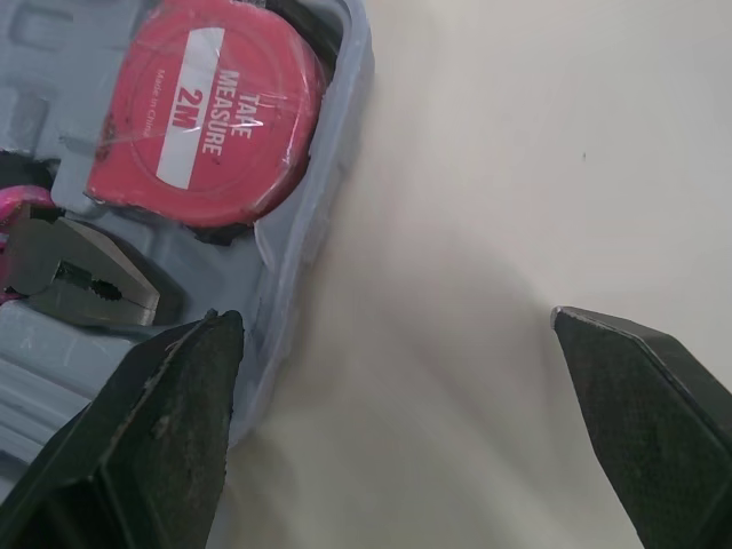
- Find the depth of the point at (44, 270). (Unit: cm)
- 11.0 cm.
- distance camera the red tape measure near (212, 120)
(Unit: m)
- 0.093 m.
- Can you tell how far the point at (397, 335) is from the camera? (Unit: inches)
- 4.3 in.
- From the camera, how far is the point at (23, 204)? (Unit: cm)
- 11.3 cm.
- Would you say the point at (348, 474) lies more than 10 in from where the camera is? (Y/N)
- N.
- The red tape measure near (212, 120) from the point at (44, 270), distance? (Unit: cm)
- 5.9 cm.
